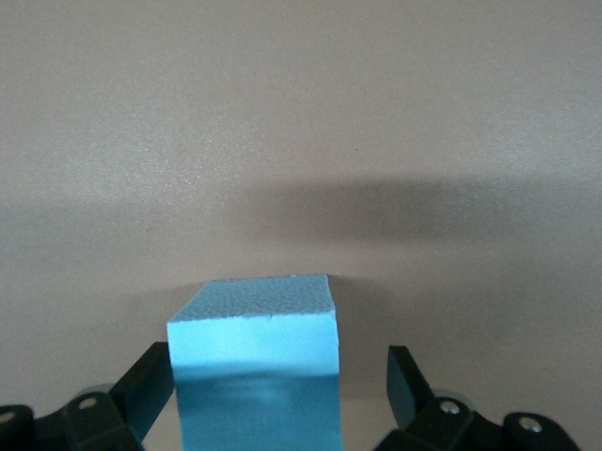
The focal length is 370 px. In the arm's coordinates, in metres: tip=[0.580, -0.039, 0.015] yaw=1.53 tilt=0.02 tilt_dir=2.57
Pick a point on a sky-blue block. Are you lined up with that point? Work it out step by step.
Sky-blue block: at (254, 342)
Going straight down, the gripper lands at: (281, 367)
Gap right in the picture: about -0.007 m
Gap up in the picture: about 0.027 m
Picture right, in the arm's axes = (cos(yaw), sin(yaw)) = (cos(1.53), sin(1.53)) = (0.041, 0.999)
Picture up, in the arm's axes = (-sin(yaw), cos(yaw)) = (-0.999, 0.041)
Move = gap right * picture right + gap up * picture up = -0.007 * (0.041, 0.999) + 0.027 * (-0.999, 0.041) = (-0.027, -0.006) m
Target = tip + move = (0.580, -0.039) + (-0.027, -0.006) = (0.553, -0.045) m
Length of the move = sqrt((-0.027)^2 + (-0.006)^2) = 0.028 m
Lined up (within 0.02 m)? 0.028 >= 0.02, so no
